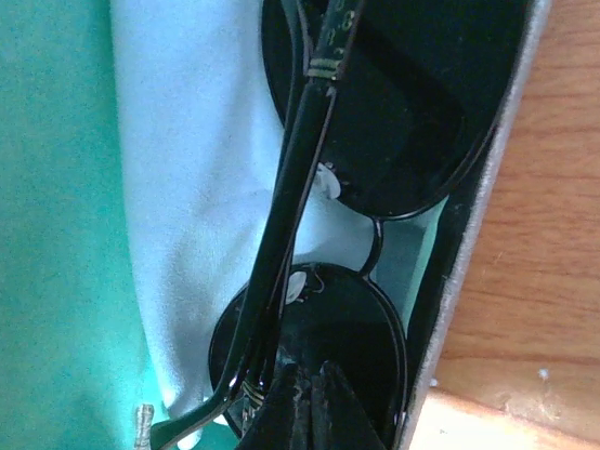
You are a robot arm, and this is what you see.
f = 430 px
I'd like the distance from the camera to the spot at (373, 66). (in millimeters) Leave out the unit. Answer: 82
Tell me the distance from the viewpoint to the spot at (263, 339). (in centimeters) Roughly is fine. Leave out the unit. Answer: 9
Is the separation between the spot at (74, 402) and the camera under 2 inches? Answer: No.
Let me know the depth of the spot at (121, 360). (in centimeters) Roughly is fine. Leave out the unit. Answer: 10
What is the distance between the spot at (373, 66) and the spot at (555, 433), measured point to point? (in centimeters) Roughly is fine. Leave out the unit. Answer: 9
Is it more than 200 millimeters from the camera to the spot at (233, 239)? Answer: No.
